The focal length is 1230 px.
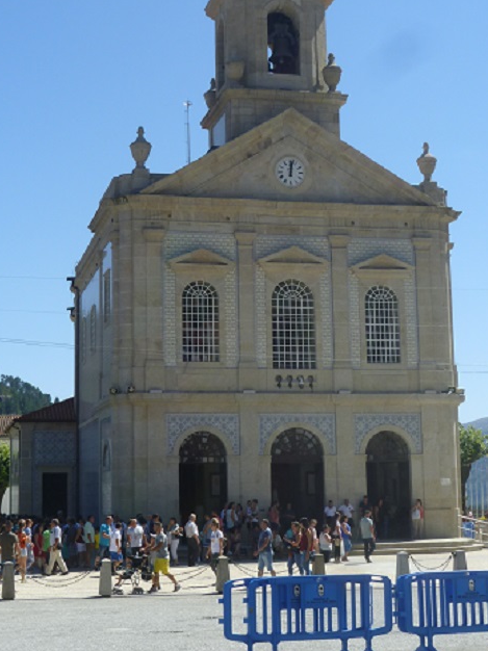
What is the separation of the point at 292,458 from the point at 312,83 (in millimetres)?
13325

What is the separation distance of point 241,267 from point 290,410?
4.76m

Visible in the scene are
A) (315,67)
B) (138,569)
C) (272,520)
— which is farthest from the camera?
(315,67)

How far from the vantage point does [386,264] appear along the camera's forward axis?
40242 millimetres

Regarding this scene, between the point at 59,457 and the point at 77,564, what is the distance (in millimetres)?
14010

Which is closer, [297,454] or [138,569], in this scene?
[138,569]

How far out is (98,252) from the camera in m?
43.1

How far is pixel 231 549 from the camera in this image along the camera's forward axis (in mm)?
36194

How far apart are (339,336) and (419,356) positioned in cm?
284

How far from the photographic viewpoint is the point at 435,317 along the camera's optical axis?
1594 inches

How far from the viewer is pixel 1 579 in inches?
1079

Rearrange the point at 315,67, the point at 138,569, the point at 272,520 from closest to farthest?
the point at 138,569, the point at 272,520, the point at 315,67

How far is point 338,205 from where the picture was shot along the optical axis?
39.9 m

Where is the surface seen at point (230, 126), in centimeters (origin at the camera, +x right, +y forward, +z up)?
(-47, 4203, 686)

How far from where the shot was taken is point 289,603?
16.1 m

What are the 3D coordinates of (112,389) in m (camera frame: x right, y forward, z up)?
(-4.00, 37.62, -1.95)

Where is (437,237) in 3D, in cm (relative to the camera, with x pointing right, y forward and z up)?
(648, 4104, 294)

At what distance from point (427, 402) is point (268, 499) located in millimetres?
6134

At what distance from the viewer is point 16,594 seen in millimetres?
27863

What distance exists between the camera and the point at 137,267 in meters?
38.1

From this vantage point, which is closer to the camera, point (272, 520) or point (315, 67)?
point (272, 520)

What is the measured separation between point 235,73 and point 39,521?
1689cm
